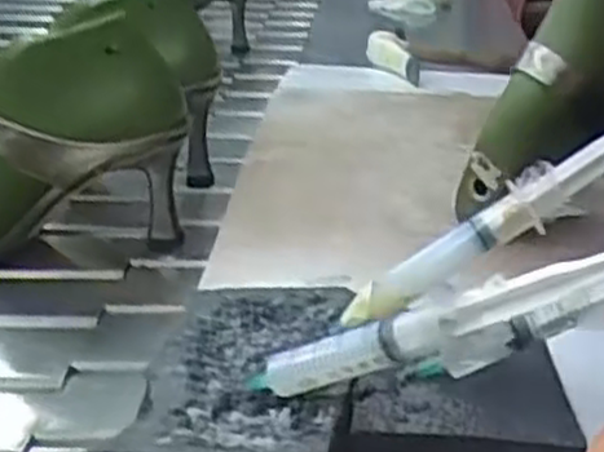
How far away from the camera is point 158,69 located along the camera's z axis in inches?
25.69

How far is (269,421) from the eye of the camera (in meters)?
0.359

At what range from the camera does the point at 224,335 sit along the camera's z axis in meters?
0.415

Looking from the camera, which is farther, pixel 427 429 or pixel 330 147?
pixel 330 147

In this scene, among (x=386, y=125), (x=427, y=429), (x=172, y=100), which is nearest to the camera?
(x=427, y=429)

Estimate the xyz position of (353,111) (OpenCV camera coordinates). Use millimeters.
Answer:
(43, -93, 788)

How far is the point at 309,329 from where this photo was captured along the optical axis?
417 millimetres

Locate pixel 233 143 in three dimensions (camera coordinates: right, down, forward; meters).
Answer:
(-0.060, -0.075, 0.917)

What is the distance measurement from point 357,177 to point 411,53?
279 millimetres

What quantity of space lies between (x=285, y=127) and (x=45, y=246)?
0.643 ft

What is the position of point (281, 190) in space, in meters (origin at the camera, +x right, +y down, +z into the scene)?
(-0.012, -0.024, 0.661)

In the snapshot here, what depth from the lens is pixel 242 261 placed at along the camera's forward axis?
54.7cm

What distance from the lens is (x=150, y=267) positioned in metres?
0.676

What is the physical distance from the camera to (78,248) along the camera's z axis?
0.723 metres

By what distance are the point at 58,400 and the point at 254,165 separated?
8.80 inches

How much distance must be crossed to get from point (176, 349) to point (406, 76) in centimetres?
53.2

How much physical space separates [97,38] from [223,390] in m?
0.333

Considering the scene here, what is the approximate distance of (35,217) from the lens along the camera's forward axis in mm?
710

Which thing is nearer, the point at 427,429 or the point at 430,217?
the point at 427,429

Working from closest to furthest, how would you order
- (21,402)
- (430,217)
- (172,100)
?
(21,402)
(430,217)
(172,100)

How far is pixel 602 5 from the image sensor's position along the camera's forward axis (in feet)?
1.713

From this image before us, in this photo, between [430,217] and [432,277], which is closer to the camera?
[432,277]

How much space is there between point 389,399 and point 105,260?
15.48 inches
